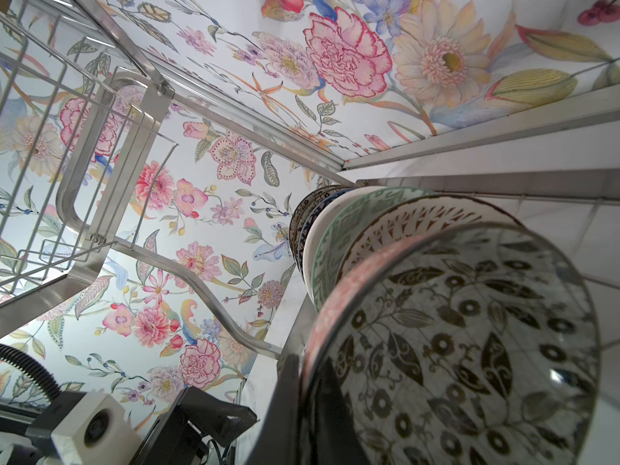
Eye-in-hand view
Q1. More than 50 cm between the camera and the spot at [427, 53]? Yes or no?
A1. no

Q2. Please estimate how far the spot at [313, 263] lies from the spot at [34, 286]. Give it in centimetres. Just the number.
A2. 30.9

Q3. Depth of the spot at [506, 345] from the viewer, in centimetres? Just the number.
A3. 12.8

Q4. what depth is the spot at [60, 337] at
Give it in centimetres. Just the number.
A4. 75.9

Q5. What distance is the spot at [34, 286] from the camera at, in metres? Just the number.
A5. 0.271

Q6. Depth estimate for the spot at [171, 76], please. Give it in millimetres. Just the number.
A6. 693

